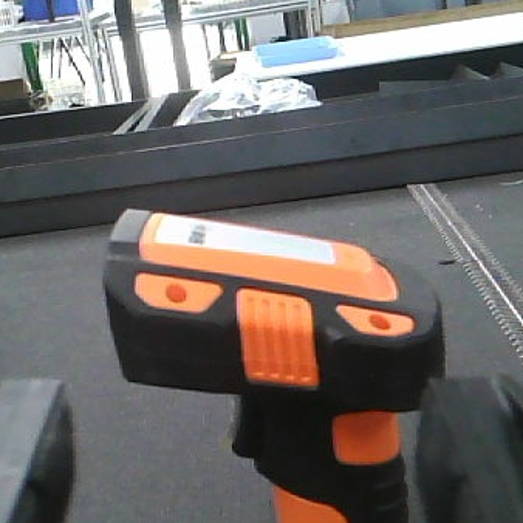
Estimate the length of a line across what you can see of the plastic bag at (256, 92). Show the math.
True size ≈ 25.7 cm
Opposite edges: (189, 102), (309, 85)
Size in the image = √((309 − 189)² + (102 − 85)²) = 121 px
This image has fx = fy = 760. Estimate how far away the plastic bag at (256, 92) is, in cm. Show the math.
Depth = focal length × true size ÷ size in the image = 760 × 25.7 ÷ 121 = 161.4 cm
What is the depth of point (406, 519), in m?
0.25
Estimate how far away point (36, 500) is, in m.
0.09
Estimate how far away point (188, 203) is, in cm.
83.3
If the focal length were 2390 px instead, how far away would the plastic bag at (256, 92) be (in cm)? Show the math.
Depth = focal length × true size ÷ size in the image = 2390 × 25.7 ÷ 121 = 507.6 cm
